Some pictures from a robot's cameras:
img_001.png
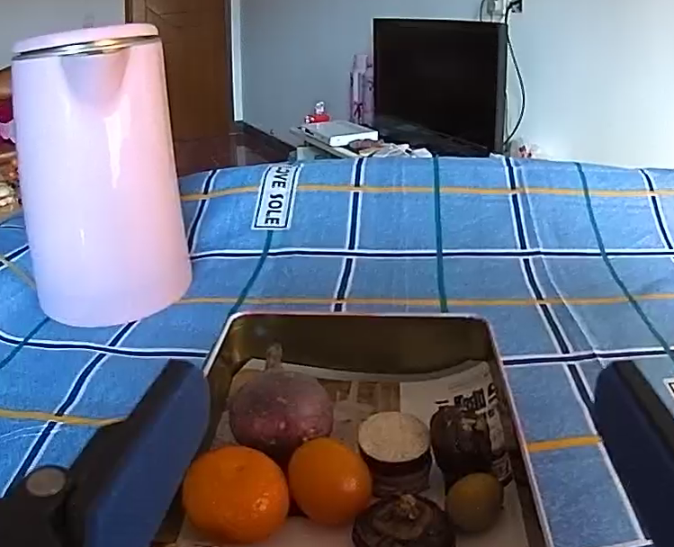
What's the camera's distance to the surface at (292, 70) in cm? 344.6
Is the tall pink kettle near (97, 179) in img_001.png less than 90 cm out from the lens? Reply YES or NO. YES
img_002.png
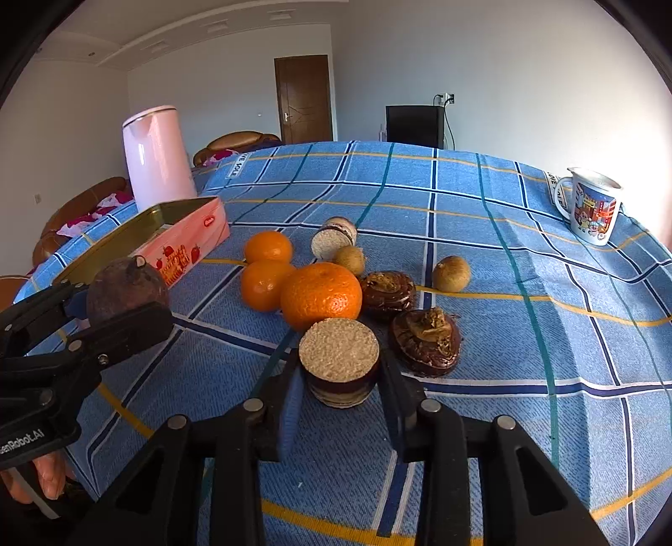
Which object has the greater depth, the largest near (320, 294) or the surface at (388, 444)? largest near (320, 294)
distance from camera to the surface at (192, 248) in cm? 22.2
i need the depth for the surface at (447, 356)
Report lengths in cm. 11.4
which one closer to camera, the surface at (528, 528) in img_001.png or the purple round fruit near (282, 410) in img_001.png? surface at (528, 528) in img_001.png
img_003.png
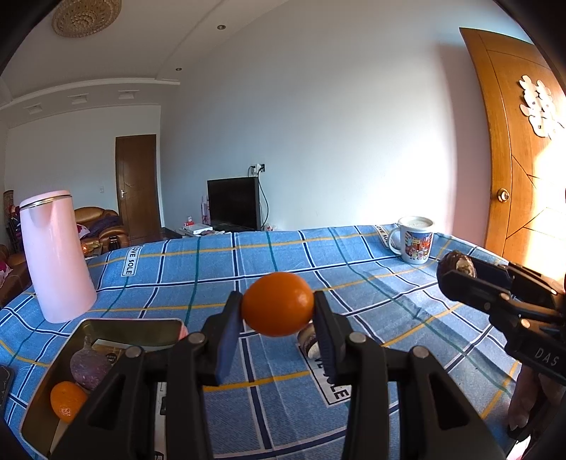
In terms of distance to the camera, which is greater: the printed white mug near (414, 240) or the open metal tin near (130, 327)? printed white mug
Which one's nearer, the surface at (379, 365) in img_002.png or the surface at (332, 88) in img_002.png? surface at (379, 365) in img_002.png
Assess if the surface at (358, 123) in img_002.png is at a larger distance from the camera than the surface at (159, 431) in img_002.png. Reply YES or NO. YES
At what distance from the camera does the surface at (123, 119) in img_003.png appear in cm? 287.7
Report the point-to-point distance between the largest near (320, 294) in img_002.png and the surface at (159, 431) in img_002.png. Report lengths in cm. 9.9
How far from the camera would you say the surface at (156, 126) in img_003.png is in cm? 346.0
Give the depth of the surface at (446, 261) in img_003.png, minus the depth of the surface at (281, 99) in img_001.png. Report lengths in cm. -356.6
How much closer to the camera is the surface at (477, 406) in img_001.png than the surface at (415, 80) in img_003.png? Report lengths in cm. 47.8
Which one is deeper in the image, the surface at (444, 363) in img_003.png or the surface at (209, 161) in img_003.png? surface at (209, 161) in img_003.png
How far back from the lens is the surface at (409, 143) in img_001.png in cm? 212.1
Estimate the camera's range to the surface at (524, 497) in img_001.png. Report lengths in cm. 20.6
